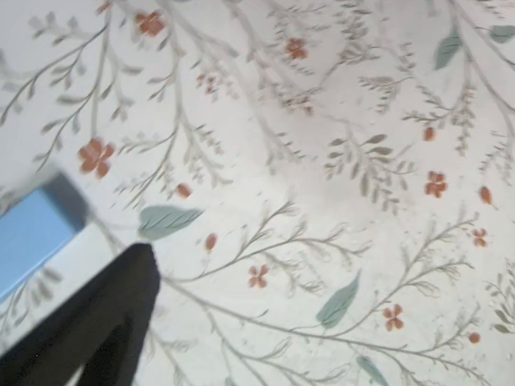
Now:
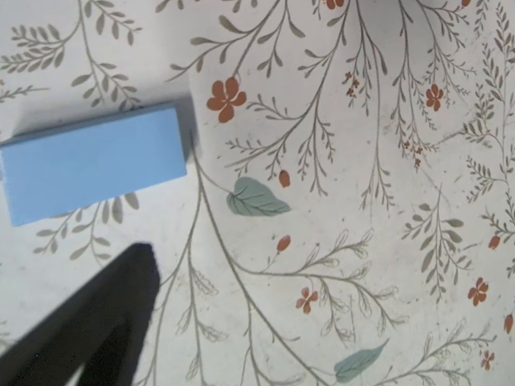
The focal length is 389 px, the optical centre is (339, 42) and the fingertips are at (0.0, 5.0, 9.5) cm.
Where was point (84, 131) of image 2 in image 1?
out of view
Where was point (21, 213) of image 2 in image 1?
out of view
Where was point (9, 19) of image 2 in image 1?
out of view
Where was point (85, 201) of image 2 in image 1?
out of view
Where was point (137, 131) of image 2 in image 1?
[13, 222]
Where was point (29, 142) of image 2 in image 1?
out of view
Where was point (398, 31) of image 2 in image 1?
[229, 16]
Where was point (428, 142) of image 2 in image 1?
[311, 88]
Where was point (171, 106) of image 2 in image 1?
[36, 188]
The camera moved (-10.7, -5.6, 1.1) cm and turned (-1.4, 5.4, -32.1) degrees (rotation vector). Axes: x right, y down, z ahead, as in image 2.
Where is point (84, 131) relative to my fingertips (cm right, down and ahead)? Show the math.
In image 1: out of view, so can't triangulate
Depth: about 14.8 cm
Right of the camera: about -9.7 cm
Down from the camera: about 3.2 cm
From the fingertips = (right, down, depth) - fingertips = (-9.7, 3.2, 14.8) - (0.0, 5.0, 9.5) = (-9.7, -1.8, 5.3) cm
Between the fingers? no
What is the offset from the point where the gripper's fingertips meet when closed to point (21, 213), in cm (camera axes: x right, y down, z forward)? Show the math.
In image 1: out of view, so can't triangulate
Depth: about 13.9 cm
Right of the camera: about -11.4 cm
Down from the camera: about 5.7 cm
From the fingertips = (right, down, depth) - fingertips = (-11.4, 5.7, 13.9) - (0.0, 5.0, 9.5) = (-11.4, 0.7, 4.4) cm
Between the fingers? no
